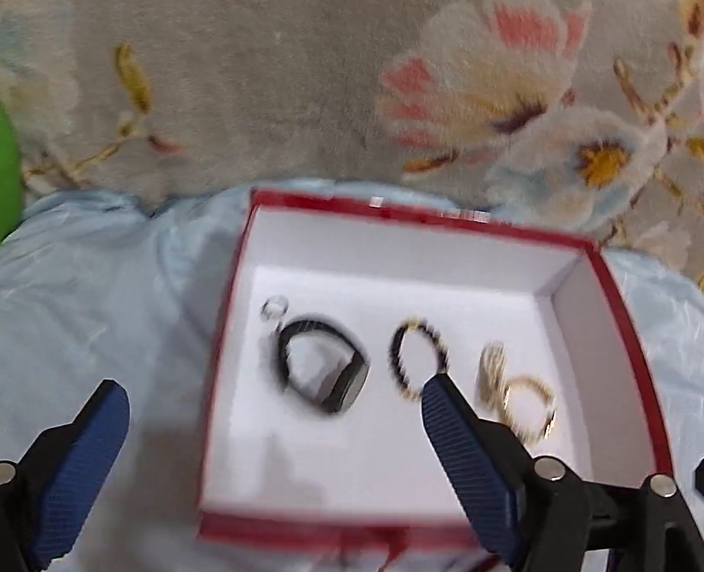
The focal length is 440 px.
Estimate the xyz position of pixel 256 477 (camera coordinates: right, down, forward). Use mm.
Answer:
(-62, 134, 282)

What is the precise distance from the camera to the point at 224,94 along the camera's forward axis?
348mm

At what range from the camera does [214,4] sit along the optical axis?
0.913 ft

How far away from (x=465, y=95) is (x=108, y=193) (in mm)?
383

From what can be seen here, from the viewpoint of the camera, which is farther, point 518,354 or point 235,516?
point 518,354

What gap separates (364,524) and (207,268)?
0.265 metres

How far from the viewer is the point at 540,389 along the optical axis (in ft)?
1.219

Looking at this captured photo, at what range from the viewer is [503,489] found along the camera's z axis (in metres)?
0.076

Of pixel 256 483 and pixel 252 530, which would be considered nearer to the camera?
pixel 252 530

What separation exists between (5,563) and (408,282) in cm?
39.6

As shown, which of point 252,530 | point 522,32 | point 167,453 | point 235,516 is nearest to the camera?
point 235,516

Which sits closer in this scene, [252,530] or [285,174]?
[252,530]

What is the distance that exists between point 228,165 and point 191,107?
0.075 meters

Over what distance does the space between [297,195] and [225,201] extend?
0.110 m

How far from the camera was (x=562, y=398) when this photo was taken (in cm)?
37.4

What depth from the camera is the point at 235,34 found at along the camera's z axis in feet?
0.989

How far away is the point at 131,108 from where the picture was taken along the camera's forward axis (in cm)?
34.6

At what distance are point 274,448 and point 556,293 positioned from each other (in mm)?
324

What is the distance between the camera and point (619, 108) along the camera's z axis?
13.97 inches

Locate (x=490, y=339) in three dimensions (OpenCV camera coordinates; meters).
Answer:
(0.131, 0.051, 0.400)

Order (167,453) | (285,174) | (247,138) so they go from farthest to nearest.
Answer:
(285,174) > (247,138) > (167,453)

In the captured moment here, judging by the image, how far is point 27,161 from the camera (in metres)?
0.391

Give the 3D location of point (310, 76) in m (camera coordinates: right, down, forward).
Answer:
(-0.030, -0.176, 0.341)
